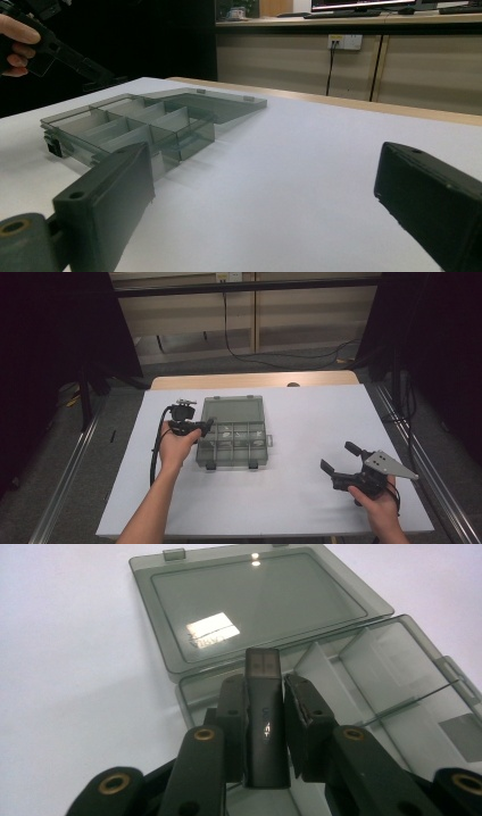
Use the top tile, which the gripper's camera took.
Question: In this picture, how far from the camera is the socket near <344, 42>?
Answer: 132.5 cm

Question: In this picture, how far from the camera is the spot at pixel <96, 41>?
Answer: 86.2 cm

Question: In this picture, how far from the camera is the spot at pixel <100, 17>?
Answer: 86.2 cm

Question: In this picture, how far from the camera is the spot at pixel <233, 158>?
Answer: 28.8 cm

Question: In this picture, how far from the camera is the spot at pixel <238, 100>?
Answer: 46.1 cm

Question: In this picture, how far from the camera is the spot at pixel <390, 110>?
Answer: 42.8 cm

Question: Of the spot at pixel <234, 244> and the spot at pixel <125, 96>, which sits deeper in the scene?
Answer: the spot at pixel <125, 96>

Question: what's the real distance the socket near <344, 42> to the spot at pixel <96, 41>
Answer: 117.3 cm

